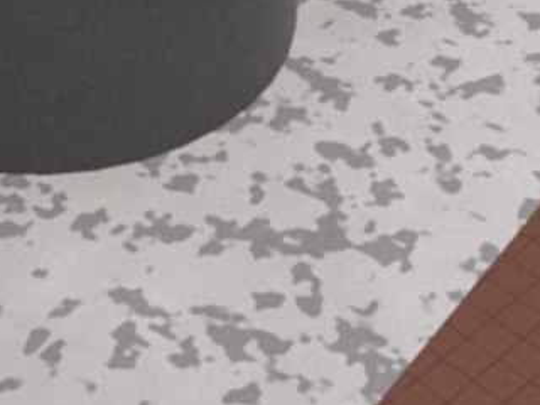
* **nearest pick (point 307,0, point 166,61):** Point 166,61
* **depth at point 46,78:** 490 mm
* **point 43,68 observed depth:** 487 mm
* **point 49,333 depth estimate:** 471 mm
